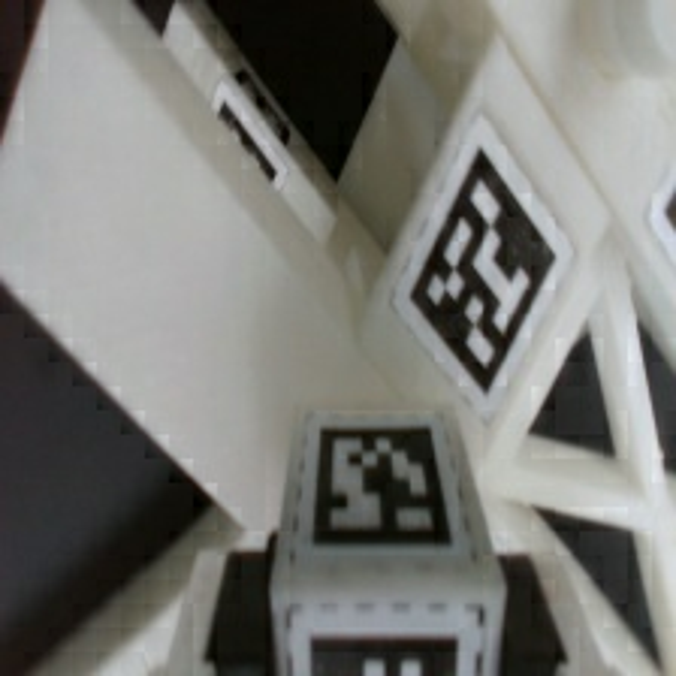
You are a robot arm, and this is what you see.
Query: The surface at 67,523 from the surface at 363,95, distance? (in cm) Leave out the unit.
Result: 15.5
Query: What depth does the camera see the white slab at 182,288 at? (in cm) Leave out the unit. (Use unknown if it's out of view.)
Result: 9.0
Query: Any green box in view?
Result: no
